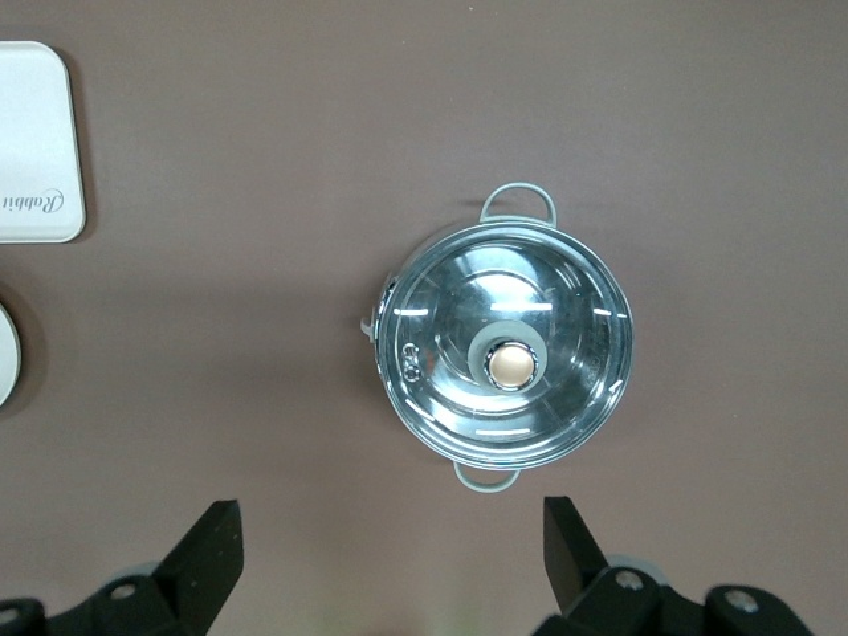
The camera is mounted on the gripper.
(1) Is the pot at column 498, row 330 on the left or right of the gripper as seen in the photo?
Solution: right
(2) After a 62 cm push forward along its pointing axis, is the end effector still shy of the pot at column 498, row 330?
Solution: Nope
